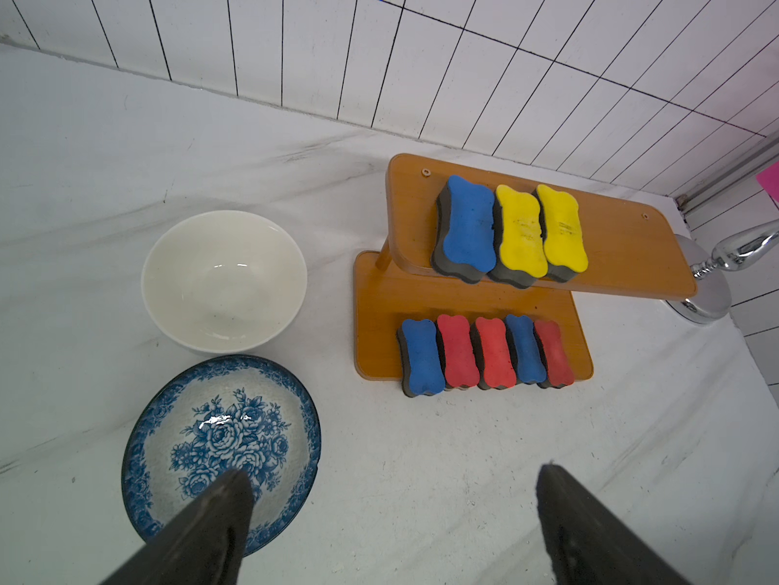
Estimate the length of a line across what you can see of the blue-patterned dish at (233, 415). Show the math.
Physical size ≈ 11.8 cm
Edges: (130, 437), (317, 466)
Size in pixels = √((317 − 130)² + (466 − 437)²) = 189 px
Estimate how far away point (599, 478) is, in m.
0.354
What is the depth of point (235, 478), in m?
0.089
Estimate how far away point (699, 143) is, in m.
0.560
